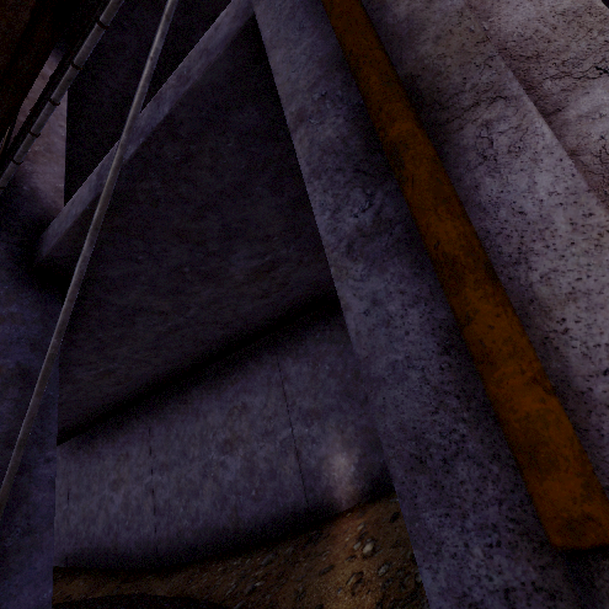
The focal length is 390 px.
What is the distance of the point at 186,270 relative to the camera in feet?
14.5

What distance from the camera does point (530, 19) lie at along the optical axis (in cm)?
107

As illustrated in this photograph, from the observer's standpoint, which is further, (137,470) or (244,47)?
(137,470)

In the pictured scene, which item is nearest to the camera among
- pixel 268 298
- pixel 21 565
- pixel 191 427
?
pixel 21 565

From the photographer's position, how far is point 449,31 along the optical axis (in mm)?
1039

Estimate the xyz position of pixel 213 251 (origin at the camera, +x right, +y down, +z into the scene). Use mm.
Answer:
(-992, -573, 4222)

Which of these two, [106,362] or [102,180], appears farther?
[106,362]

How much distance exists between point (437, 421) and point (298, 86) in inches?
46.5

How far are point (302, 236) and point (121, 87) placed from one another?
15.1 feet

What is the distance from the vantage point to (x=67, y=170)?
25.0 ft

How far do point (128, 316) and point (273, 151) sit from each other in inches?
126

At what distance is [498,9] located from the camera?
1.13 meters

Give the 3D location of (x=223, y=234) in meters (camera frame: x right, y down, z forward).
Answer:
(-0.84, -0.72, 3.98)

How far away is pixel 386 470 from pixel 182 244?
3836 mm

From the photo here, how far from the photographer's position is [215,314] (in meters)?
5.69

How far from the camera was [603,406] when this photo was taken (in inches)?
28.1

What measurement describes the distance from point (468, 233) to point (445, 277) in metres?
0.09

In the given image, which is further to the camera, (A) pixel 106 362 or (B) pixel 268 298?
(A) pixel 106 362

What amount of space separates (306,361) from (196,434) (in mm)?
3026

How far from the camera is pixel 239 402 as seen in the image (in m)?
7.13

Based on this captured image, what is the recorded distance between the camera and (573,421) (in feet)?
2.42

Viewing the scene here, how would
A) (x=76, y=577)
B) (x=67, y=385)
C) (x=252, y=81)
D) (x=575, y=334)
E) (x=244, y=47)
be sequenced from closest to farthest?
(x=575, y=334)
(x=244, y=47)
(x=252, y=81)
(x=67, y=385)
(x=76, y=577)

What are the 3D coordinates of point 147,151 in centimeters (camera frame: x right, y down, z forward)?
(-117, -112, 285)
